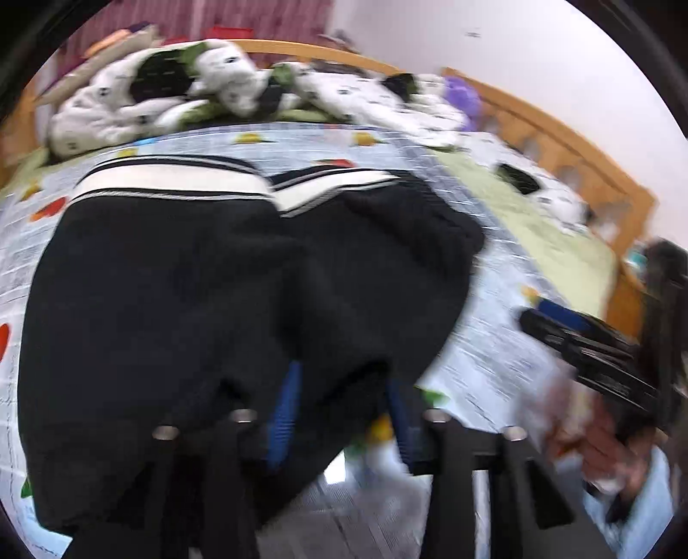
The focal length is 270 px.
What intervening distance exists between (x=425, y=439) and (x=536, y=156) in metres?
1.40

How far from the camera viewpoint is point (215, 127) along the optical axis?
1.392ft

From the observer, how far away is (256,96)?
422 millimetres

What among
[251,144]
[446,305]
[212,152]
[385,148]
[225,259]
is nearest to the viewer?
[225,259]

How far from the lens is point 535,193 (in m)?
0.68

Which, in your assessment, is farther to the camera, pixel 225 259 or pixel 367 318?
pixel 367 318

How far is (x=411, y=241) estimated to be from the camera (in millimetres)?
244

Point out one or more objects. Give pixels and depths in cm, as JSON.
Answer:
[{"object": "black pants", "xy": [171, 280], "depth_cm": 14.2}]

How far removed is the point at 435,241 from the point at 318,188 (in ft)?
0.44

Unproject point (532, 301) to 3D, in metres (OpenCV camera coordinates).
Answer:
(0.244, 0.003, 0.271)

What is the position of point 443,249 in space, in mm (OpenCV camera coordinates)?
(98, -47, 236)

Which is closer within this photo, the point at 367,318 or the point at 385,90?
the point at 367,318

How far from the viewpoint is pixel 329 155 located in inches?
16.67

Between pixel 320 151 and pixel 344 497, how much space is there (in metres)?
0.49

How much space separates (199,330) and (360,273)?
0.14 meters

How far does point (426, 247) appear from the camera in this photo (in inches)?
9.44

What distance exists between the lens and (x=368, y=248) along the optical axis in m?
0.24

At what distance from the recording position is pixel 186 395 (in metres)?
0.11
